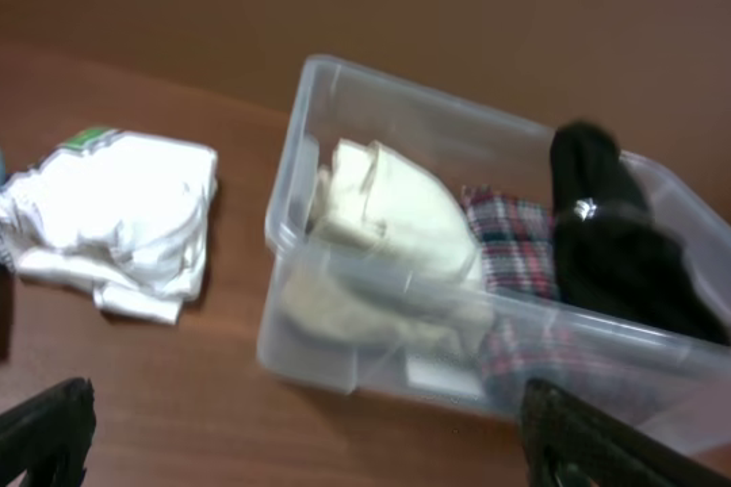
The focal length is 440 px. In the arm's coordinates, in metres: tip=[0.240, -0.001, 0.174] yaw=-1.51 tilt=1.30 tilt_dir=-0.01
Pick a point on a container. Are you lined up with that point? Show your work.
Container: pixel (289, 191)
Where the gripper would land if lowered vertically: below the image
Offset right in the image ≈ 0.002 m
Offset up in the image ≈ 0.147 m
Image right, in the arm's axes = (cos(yaw), sin(yaw)) = (cos(-1.51), sin(-1.51)) = (0.061, -0.998)
Image up, in the arm's axes = (-sin(yaw), cos(yaw)) = (0.998, 0.061)
Move = offset right × image right + offset up × image up = 0.002 × (0.061, -0.998) + 0.147 × (0.998, 0.061) = (0.147, 0.007) m
New position = tip + move = (0.240, -0.001) + (0.147, 0.007) = (0.387, 0.006) m
Distance to move = √(0.147² + 0.007²) = 0.147 m
Lined up (within 0.02 m)? 0.147 ≥ 0.02, so no
